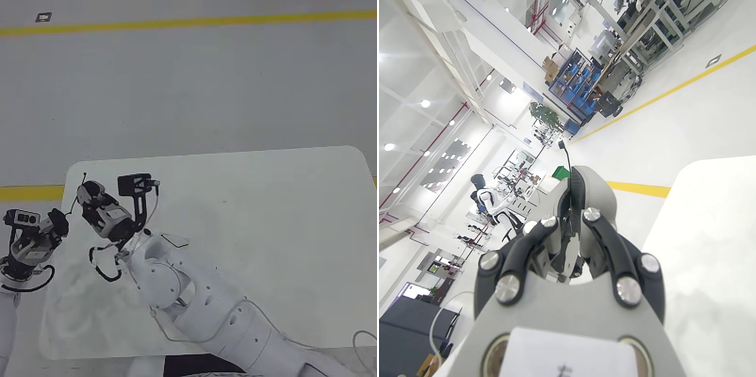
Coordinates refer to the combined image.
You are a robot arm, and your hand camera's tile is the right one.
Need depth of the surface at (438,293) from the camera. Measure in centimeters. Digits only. 525.4
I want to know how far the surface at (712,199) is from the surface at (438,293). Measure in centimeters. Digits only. 726.1
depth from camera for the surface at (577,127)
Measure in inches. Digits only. 198.4
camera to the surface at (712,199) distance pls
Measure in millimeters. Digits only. 339
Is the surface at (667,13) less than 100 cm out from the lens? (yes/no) No.
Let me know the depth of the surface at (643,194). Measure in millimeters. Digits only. 1463
